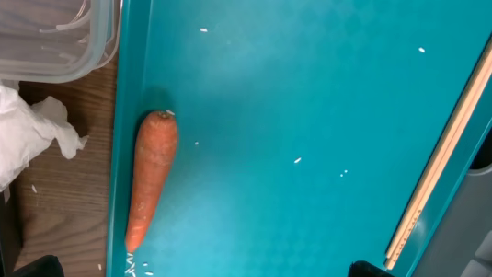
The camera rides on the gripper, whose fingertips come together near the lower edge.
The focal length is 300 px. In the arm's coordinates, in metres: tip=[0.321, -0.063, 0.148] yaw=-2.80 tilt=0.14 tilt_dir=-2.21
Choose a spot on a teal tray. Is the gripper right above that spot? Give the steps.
Teal tray: pixel (318, 81)
Where the gripper would land: (182, 137)
Gap right in the image ≈ 0.106 m
Gap up in the image ≈ 0.043 m
Image right, in the arm's axes = (cos(yaw), sin(yaw)) = (cos(-2.80), sin(-2.80)) = (-0.942, -0.335)
Image up, in the arm's axes = (-sin(yaw), cos(yaw)) = (0.335, -0.942)
Move = gap right * image right + gap up * image up = 0.106 * (-0.942, -0.335) + 0.043 * (0.335, -0.942) = (-0.085, -0.076) m
New position = tip + move = (0.321, -0.063) + (-0.085, -0.076) = (0.236, -0.139) m
Distance to move = sqrt((-0.085)^2 + (-0.076)^2) = 0.114 m
Lined up (within 0.02 m)? 0.114 >= 0.02, so no
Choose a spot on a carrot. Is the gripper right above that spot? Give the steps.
Carrot: pixel (156, 142)
Where the gripper would land: (182, 137)
Gap right in the image ≈ -0.019 m
Gap up in the image ≈ 0.004 m
Image right, in the arm's axes = (cos(yaw), sin(yaw)) = (cos(-2.80), sin(-2.80)) = (-0.942, -0.335)
Image up, in the arm's axes = (-sin(yaw), cos(yaw)) = (0.335, -0.942)
Move = gap right * image right + gap up * image up = -0.019 * (-0.942, -0.335) + 0.004 * (0.335, -0.942) = (0.019, 0.003) m
New position = tip + move = (0.321, -0.063) + (0.019, 0.003) = (0.340, -0.060) m
Distance to move = sqrt(0.019^2 + 0.003^2) = 0.019 m
Lined up (within 0.02 m)? 0.019 < 0.02, so yes
